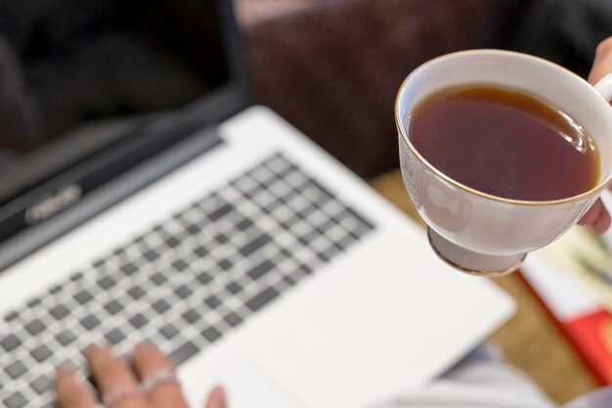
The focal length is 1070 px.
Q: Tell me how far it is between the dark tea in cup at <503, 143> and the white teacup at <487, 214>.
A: approximately 4cm
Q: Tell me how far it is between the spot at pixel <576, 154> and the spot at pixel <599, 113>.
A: approximately 2cm
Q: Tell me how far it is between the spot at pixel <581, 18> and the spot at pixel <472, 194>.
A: approximately 19cm
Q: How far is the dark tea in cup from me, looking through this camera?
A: approximately 44cm
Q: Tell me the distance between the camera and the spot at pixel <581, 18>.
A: approximately 56cm
